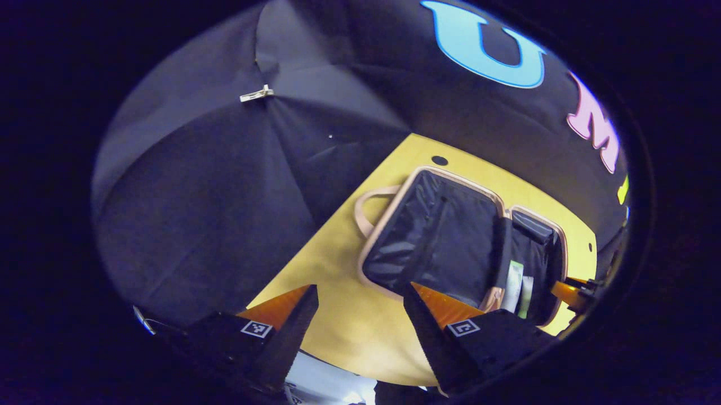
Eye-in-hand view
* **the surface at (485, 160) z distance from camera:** 46.9 centimetres
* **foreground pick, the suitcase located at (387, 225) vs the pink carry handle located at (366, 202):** the suitcase
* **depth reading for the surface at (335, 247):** 31.0 centimetres
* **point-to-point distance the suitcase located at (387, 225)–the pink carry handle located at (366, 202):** 10.3 centimetres
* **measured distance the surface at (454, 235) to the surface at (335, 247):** 21.4 centimetres
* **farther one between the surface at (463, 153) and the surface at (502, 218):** the surface at (463, 153)
